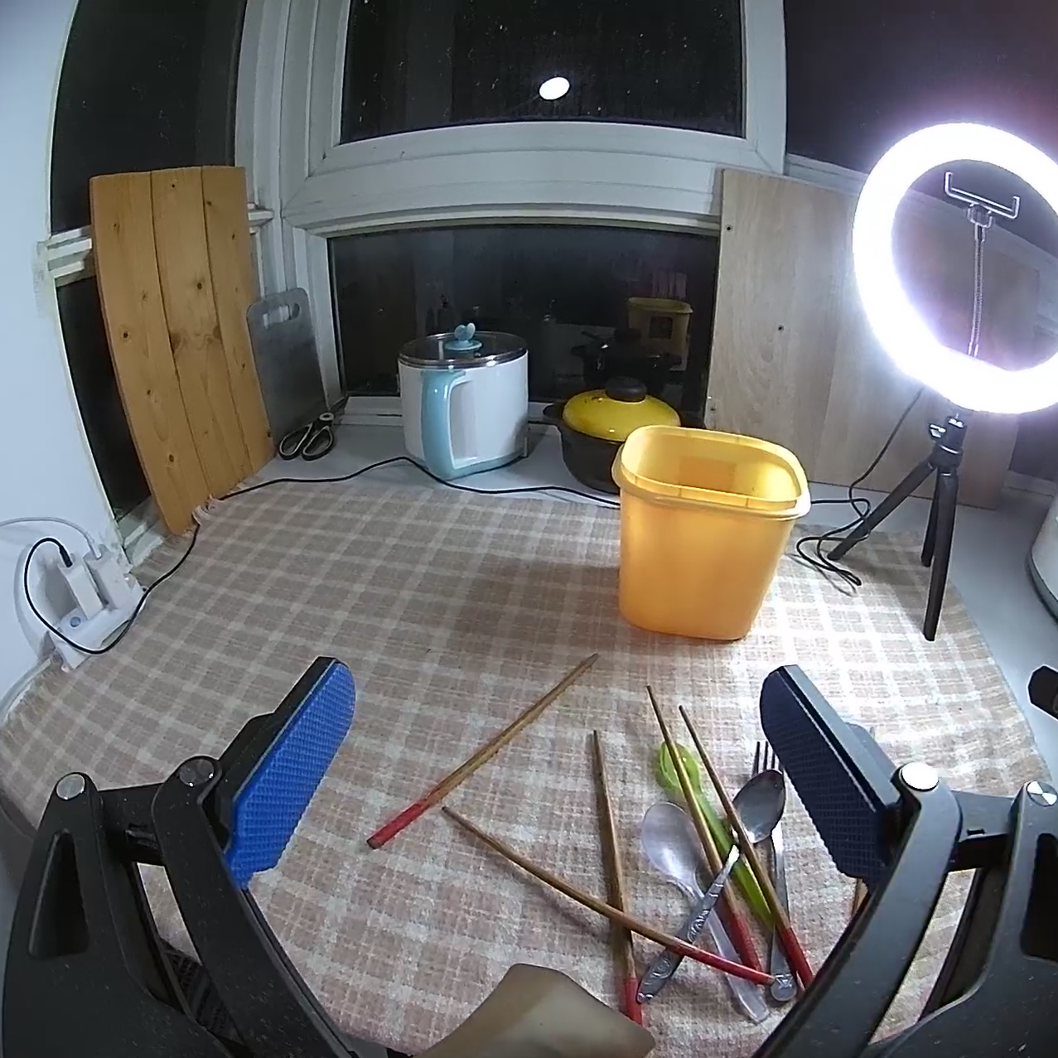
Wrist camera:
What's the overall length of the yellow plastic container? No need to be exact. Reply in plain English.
Approximately 175mm.
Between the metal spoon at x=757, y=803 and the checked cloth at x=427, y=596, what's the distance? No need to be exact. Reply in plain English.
317mm or so.
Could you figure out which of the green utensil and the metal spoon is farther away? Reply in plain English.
The metal spoon is further away.
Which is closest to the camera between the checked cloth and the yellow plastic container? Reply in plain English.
Should be the yellow plastic container.
